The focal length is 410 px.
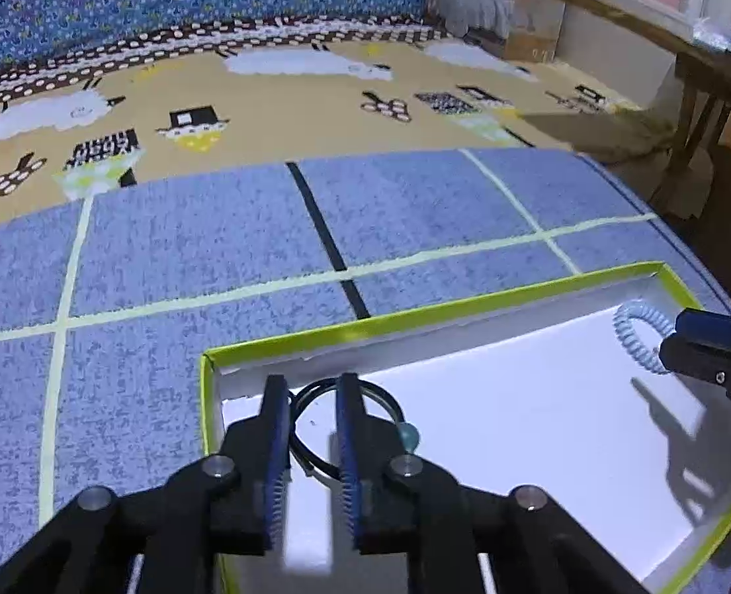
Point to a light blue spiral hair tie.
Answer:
[640, 332]

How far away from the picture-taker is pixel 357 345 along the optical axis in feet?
0.538

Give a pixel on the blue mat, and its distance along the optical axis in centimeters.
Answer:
(182,249), 22.0 centimeters

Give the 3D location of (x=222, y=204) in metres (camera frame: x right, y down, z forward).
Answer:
(-0.094, -0.061, 0.253)

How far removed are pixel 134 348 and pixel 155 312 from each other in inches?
0.95

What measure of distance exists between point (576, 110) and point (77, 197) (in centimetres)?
95.7

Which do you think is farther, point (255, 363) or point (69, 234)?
point (69, 234)

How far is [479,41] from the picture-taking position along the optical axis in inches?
42.12

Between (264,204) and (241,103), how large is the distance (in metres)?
0.406

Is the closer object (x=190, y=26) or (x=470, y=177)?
(x=470, y=177)

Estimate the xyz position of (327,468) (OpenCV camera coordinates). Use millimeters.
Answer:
(-13, 63, 141)

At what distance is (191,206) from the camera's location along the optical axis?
0.248m

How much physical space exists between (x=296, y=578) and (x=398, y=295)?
5.76 inches

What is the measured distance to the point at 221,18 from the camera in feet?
3.115

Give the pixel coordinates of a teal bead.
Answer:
(409, 438)

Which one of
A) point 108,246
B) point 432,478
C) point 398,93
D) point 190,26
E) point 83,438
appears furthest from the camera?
point 190,26

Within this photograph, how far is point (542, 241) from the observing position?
0.884 feet

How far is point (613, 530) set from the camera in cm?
13.3

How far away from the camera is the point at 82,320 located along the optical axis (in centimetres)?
17.5

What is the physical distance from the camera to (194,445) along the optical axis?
145 millimetres
